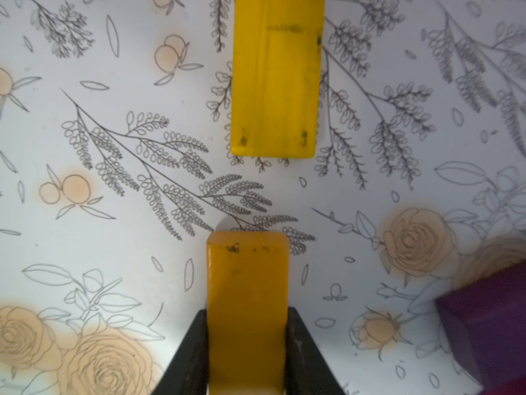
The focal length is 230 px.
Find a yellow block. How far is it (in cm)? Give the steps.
Position in the image: (276, 72)
Edges: (233, 67), (320, 70)
Size in the image = √((320 - 233)² + (70 - 67)²) = 87 px
Physical size ≈ 2.9 cm
Distance from the camera = focal length × physical size / size in the image = 230 × 2.9 / 87 = 7.7 cm
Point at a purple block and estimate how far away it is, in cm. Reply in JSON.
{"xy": [511, 314], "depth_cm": 8.5}
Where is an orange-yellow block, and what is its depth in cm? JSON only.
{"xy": [247, 296], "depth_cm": 8.2}
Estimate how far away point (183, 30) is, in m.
0.090
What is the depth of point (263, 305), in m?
0.082
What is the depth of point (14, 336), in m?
0.101
